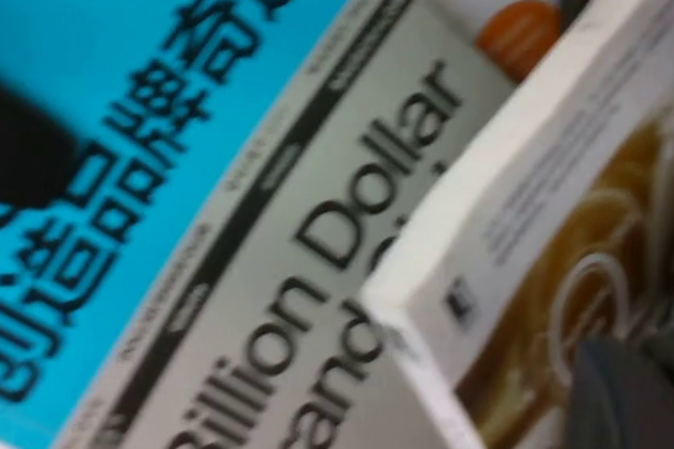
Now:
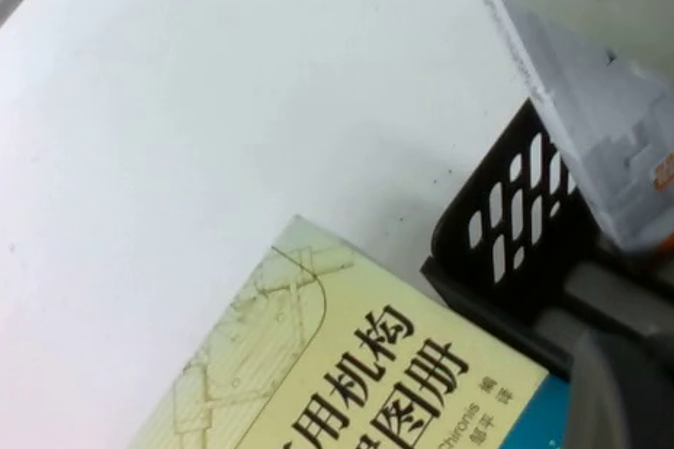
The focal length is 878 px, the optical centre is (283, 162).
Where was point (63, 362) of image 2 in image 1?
out of view
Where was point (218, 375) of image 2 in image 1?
out of view
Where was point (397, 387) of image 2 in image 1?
out of view
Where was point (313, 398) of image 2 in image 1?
out of view
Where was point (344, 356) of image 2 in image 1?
out of view
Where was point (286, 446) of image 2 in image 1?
out of view
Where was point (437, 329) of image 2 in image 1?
out of view
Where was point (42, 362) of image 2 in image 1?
out of view
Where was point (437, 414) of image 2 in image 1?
out of view
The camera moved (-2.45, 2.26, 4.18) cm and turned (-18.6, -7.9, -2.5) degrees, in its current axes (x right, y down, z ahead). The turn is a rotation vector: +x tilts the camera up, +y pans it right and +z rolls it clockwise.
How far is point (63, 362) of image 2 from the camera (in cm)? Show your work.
Match in image 1: out of view, so can't triangulate
Estimated depth ≈ 46.5 cm
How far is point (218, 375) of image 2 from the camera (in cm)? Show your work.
Match in image 1: out of view, so can't triangulate
Estimated depth ≈ 32.5 cm
